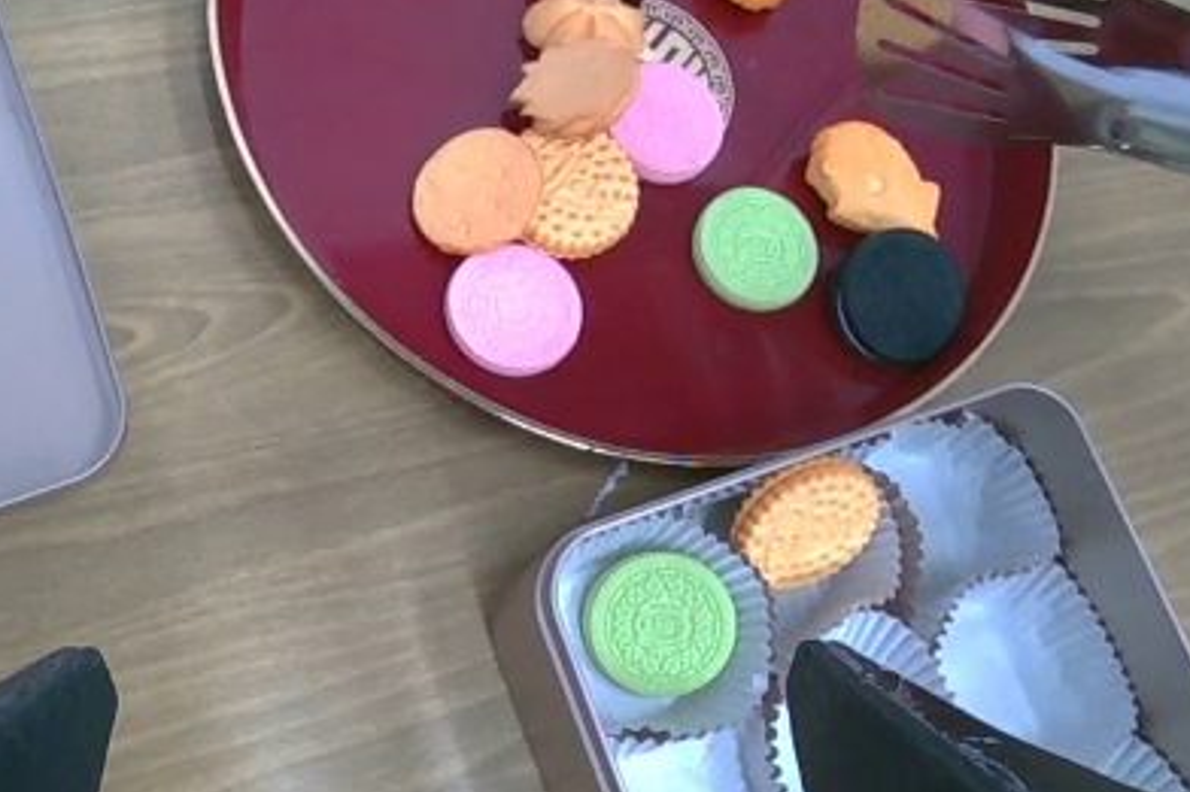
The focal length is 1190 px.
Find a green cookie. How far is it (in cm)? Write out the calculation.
Position in the image: (663, 623)
Opposite edges: (584, 625), (736, 625)
Apparent span = 736 - 584 = 152 px
True span ≈ 4.5 cm
Depth = focal length × true span / apparent span = 1190 × 4.5 / 152 = 35.2 cm
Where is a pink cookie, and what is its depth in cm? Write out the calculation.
Position in the image: (514, 304)
Opposite edges: (447, 311), (581, 311)
Apparent span = 581 - 447 = 134 px
True span ≈ 4.3 cm
Depth = focal length × true span / apparent span = 1190 × 4.3 / 134 = 38.2 cm
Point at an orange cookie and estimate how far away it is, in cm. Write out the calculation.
Position in the image: (481, 189)
Opposite edges: (414, 191), (538, 191)
Apparent span = 538 - 414 = 124 px
True span ≈ 4.0 cm
Depth = focal length × true span / apparent span = 1190 × 4.0 / 124 = 38.4 cm
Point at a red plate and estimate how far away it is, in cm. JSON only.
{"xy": [350, 68], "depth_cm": 39.5}
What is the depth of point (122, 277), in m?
0.36
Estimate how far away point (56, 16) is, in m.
0.38
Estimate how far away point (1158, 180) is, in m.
0.46
